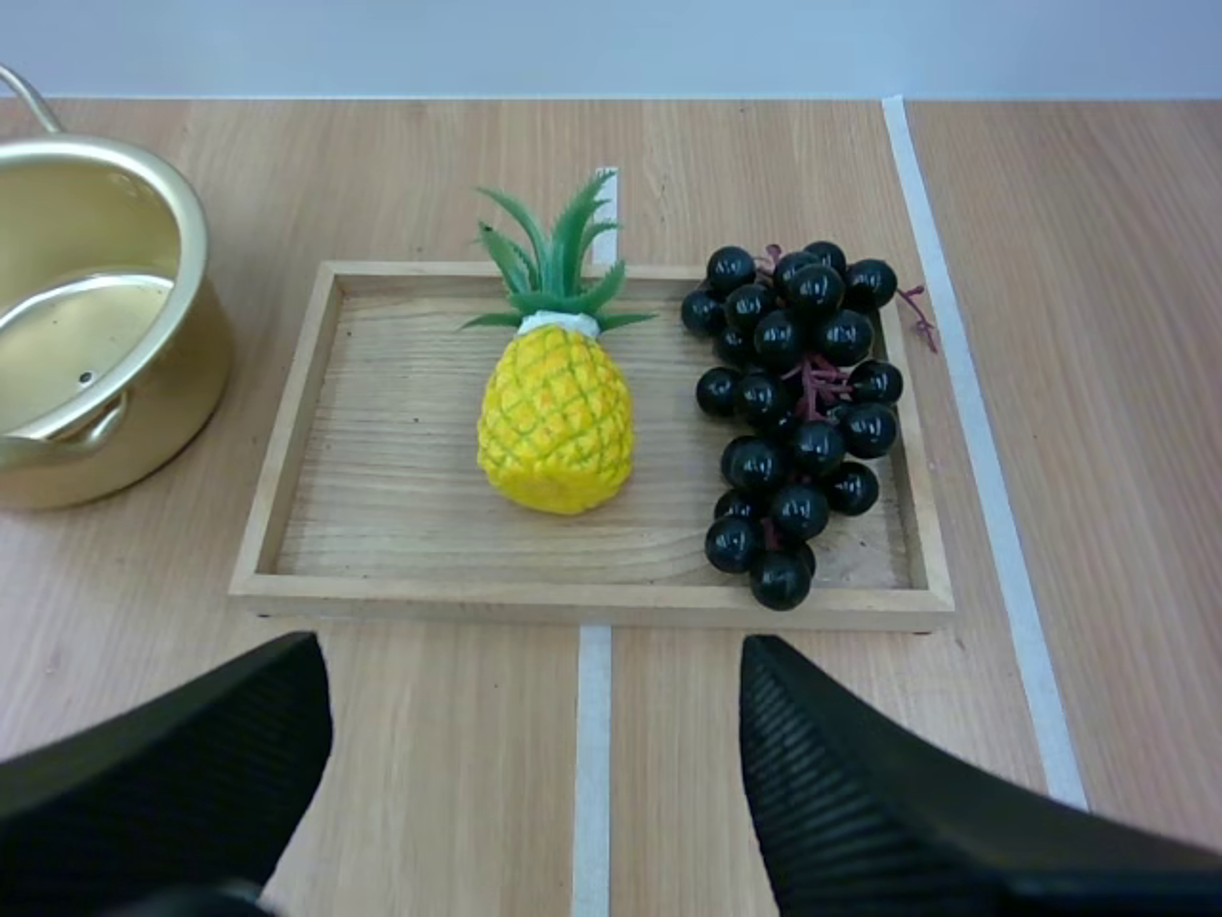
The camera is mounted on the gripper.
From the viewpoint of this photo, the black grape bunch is 0.280 metres away.
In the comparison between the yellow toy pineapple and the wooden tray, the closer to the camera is the yellow toy pineapple.
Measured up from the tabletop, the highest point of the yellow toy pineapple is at 0.067 metres.
